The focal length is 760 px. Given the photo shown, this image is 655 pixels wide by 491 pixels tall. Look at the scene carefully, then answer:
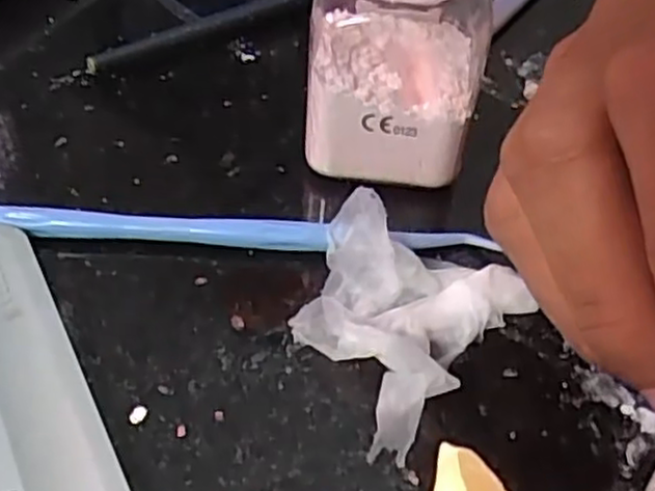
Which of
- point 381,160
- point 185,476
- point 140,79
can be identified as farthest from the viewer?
point 140,79

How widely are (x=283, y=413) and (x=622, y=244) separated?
7.4cm

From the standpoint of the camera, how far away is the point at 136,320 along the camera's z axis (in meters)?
0.166

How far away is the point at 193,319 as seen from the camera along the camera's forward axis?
16.7 cm

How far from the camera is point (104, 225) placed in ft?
0.589

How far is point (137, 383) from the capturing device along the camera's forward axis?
155 millimetres

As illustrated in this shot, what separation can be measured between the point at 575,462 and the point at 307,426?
0.053 meters

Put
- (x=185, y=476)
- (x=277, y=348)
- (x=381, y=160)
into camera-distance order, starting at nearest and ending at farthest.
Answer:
(x=185, y=476)
(x=277, y=348)
(x=381, y=160)

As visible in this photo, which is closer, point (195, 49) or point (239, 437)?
point (239, 437)

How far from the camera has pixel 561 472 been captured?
14.7 cm

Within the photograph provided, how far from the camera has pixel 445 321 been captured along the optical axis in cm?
16.9

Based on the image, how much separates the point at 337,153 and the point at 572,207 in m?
0.085

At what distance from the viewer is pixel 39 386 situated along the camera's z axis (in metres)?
0.147

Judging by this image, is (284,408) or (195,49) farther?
(195,49)

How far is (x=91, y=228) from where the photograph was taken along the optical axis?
17.9 cm

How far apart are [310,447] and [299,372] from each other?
18 mm

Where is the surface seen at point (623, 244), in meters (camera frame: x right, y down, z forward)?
(0.044, 0.000, 0.113)

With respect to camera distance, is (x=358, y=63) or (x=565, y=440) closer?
(x=565, y=440)

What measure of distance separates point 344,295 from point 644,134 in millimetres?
80

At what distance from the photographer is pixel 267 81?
0.231m

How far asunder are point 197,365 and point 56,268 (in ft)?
0.142

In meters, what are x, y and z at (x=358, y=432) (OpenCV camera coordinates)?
(0.006, 0.037, 0.150)

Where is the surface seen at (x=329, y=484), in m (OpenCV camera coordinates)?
(0.000, 0.045, 0.142)
